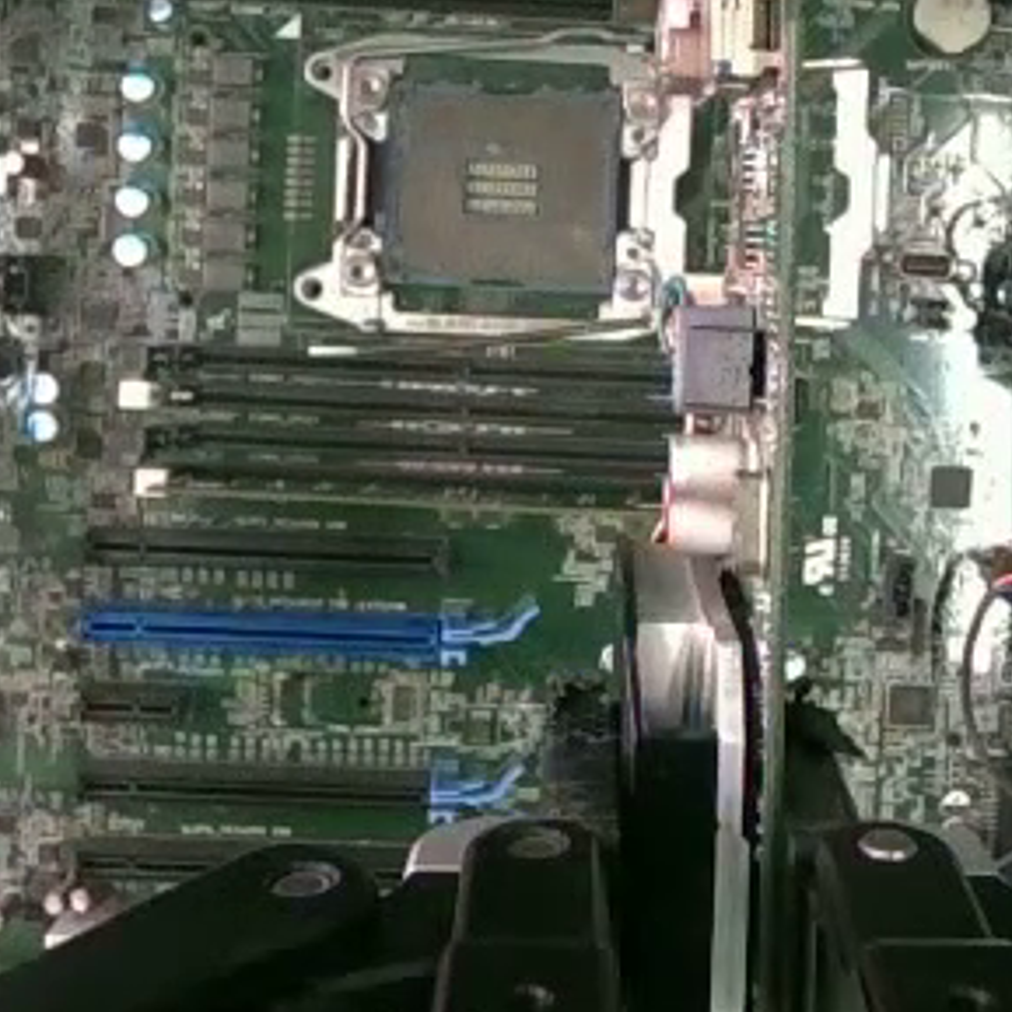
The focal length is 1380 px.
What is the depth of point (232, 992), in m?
0.088
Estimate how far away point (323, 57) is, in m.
0.352
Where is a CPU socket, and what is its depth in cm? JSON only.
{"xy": [506, 166], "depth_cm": 35.3}
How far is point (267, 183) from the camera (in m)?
0.353
